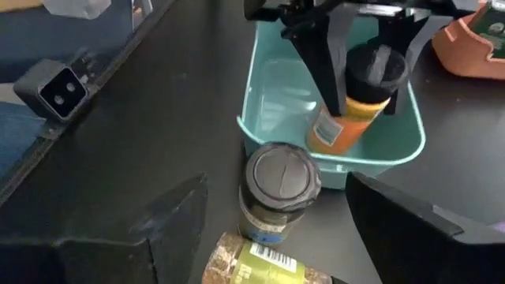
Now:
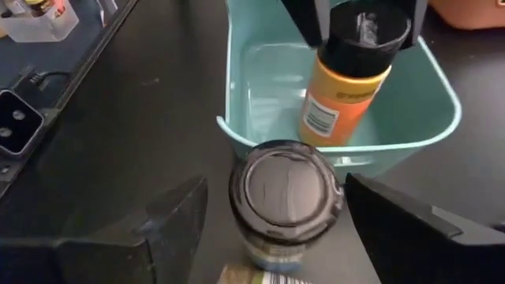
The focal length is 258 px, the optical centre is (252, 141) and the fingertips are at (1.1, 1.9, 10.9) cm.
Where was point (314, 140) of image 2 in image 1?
[319, 147]
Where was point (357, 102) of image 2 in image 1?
[359, 121]
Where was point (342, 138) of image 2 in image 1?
[341, 149]
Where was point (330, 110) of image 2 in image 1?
[337, 124]
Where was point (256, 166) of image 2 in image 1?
[263, 158]
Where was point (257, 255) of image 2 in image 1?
[252, 223]
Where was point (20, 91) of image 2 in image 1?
[74, 68]
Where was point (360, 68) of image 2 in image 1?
[365, 96]
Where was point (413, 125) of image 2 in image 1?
[390, 147]
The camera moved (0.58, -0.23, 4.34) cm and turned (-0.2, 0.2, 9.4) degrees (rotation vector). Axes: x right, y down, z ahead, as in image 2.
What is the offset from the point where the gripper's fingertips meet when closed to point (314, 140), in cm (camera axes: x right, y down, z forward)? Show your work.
Match in image 1: (319, 147)
Lens distortion: small
Corrected for the turn = (319, 147) rotated by (0.2, -0.2, -9.4) degrees = (318, 135)
Parallax in y = 135 - 140 = -5 px, too small to triangulate
Estimated depth ~ 20.9 cm
Right of the camera = (x - centre x) * depth / focal length = (314 - 252) * 20.9 / 258 = 5.0 cm
Down from the camera = (y - centre y) * depth / focal length = (140 - 141) * 20.9 / 258 = -0.1 cm
Offset = (right, down, depth) - fingertips = (5.0, -0.1, 20.9) - (1.1, 1.9, 10.9) = (3.9, -2.0, 10.0) cm
If I closed now, would that point be between the fingertips? no
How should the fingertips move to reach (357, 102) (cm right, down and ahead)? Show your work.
Match in image 1: (359, 121)
Lens distortion: small
Corrected for the turn = (359, 121) rotated by (0.2, -0.2, -9.4) degrees = (353, 103)
Parallax in x = 353 - 357 = -4 px, too small to triangulate
Estimated depth ~ 16.5 cm
Right of the camera = (x - centre x) * depth / focal length = (357 - 252) * 16.5 / 258 = 6.7 cm
Down from the camera = (y - centre y) * depth / focal length = (102 - 141) * 16.5 / 258 = -2.5 cm
Offset = (right, down, depth) - fingertips = (6.7, -2.5, 16.5) - (1.1, 1.9, 10.9) = (5.6, -4.4, 5.6) cm
If I closed now, would that point be between the fingertips? no
